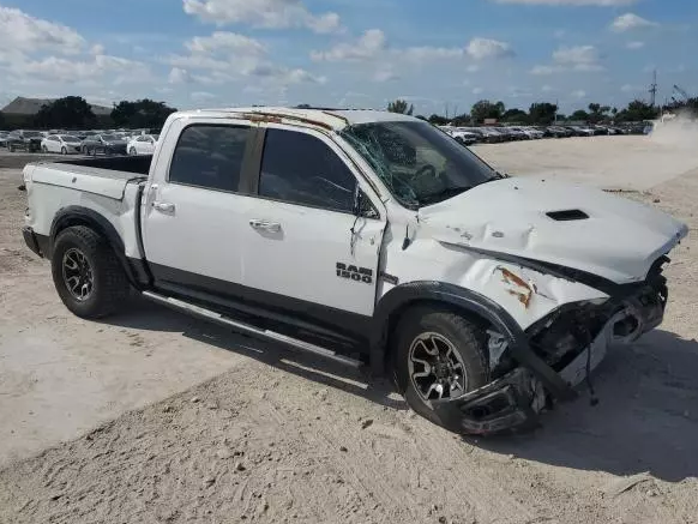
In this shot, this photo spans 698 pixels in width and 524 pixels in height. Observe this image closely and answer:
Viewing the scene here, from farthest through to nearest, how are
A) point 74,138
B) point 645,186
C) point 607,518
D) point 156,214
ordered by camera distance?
point 74,138 → point 645,186 → point 156,214 → point 607,518

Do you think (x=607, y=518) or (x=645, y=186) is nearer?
(x=607, y=518)

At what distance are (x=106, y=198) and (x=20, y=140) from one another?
49414 millimetres

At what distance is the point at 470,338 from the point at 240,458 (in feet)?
4.83

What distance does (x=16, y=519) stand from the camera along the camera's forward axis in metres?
3.22

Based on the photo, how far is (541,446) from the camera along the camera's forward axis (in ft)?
12.7

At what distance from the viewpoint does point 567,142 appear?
155 ft

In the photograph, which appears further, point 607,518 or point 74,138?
point 74,138

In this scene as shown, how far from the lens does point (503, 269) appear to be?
3.63 m

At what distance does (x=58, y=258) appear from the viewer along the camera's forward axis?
20.0 ft

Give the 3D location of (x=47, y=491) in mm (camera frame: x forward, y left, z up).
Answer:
(3446, 1576, -1197)

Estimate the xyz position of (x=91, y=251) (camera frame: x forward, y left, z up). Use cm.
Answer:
(576, 224, 9)

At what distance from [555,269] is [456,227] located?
60 centimetres

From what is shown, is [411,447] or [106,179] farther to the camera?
[106,179]

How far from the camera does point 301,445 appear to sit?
3.88 metres

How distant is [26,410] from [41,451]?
0.60 m

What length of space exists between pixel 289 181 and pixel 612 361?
2.75 m

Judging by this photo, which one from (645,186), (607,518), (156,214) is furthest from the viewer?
(645,186)

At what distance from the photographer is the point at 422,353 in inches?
158

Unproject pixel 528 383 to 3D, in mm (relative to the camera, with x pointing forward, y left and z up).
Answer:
(3587, -981, -663)

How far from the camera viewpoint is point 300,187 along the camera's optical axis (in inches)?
177

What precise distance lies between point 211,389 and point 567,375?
2.40 meters

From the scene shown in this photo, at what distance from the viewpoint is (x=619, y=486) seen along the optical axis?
347 centimetres
